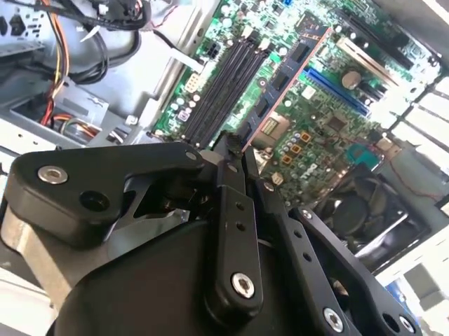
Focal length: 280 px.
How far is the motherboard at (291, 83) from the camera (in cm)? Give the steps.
Actual span ≈ 23.9 cm
Endpoints: (203, 36), (381, 131)
Span in pixels = √((381 − 203)² + (131 − 36)²) = 202 px
Distance from the camera = focal length × actual span ÷ span in pixels = 280 × 23.9 ÷ 202 = 33.1 cm
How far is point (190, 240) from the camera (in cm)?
7.9
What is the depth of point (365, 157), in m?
0.33
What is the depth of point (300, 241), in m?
0.09
